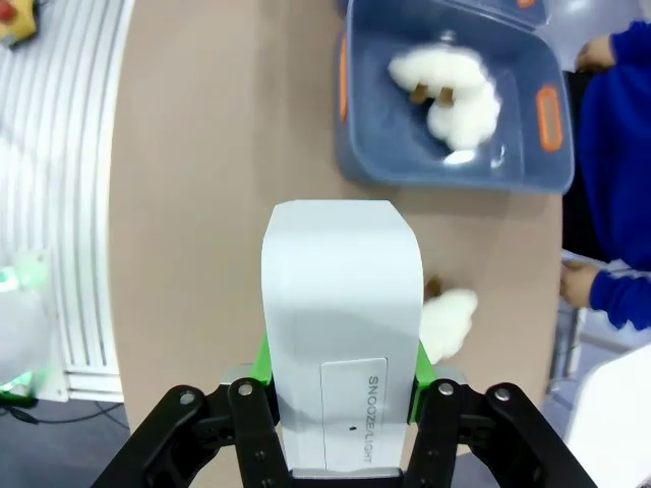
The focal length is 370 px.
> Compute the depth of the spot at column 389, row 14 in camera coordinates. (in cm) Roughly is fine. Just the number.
34
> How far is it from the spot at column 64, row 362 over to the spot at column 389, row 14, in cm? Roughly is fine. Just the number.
66
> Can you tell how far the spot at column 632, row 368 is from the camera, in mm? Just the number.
586
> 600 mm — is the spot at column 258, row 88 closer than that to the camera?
Yes.
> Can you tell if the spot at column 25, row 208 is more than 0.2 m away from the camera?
Yes.
